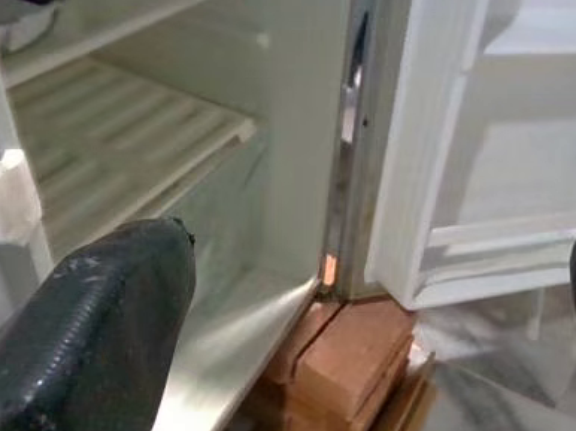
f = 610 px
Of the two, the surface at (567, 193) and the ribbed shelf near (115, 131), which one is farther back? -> surface at (567, 193)
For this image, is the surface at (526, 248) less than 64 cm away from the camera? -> No
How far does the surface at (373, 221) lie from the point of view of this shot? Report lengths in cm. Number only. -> 75.9
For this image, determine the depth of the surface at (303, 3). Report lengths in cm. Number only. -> 62.4
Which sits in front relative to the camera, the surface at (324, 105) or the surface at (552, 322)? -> surface at (324, 105)
